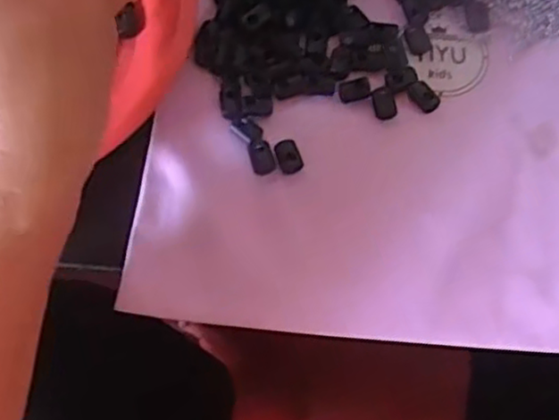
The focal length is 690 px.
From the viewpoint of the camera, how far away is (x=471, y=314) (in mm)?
292

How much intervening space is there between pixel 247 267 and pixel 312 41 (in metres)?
0.121

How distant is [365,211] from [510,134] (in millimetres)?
80

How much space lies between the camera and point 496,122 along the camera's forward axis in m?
0.326

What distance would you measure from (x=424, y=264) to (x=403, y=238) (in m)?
0.015

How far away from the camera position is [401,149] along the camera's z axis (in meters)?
0.324

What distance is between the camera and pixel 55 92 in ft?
0.735

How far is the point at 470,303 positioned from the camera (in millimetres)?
293

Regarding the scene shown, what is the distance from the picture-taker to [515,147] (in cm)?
32.2

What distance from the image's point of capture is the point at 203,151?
32.5 centimetres

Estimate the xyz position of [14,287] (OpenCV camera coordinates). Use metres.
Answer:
(-0.086, 0.025, 0.228)

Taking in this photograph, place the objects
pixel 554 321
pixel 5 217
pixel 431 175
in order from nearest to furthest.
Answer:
pixel 5 217, pixel 554 321, pixel 431 175

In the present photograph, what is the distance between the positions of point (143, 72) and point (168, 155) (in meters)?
0.044

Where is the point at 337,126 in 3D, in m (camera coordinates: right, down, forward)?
(0.028, -0.040, 0.330)

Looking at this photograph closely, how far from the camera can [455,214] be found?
0.312 meters

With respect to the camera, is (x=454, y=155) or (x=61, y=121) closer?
(x=61, y=121)

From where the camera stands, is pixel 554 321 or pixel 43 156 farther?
pixel 554 321

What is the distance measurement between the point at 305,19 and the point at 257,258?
126mm

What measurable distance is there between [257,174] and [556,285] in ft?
0.459

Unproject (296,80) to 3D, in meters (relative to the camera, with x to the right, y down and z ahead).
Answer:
(0.009, -0.063, 0.332)

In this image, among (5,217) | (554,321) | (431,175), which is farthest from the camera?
(431,175)

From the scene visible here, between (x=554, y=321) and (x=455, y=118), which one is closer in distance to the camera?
(x=554, y=321)

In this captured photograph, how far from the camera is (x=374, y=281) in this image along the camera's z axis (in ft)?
0.986
